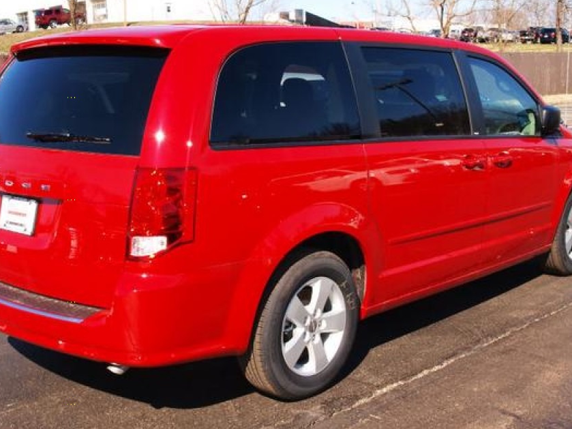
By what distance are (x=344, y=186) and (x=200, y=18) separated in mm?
70203

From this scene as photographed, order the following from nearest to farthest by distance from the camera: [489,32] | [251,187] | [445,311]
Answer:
[251,187] < [445,311] < [489,32]

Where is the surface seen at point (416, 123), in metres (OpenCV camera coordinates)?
(0.74, -0.52, 4.41)

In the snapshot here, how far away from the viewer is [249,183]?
3.39 meters

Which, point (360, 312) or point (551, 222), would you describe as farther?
point (551, 222)

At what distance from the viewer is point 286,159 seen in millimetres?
3575

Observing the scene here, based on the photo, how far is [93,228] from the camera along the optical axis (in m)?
3.25

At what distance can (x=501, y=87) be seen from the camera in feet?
17.4

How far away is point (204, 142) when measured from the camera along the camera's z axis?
329 centimetres

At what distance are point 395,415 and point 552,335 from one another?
5.35ft

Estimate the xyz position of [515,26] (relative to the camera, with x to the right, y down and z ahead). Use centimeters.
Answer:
(1624, -1325, 5501)

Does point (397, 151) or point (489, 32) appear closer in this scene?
point (397, 151)

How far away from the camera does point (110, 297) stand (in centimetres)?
321

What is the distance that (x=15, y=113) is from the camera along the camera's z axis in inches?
149

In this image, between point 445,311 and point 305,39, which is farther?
point 445,311

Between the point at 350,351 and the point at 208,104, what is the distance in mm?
1608

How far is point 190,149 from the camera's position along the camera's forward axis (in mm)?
3225

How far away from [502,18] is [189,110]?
144ft

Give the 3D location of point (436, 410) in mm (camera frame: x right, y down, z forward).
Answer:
(727, 947, 3732)

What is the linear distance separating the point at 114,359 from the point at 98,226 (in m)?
0.56

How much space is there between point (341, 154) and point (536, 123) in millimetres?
2257

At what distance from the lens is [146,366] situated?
127 inches

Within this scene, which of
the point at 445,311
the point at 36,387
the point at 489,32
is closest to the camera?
the point at 36,387
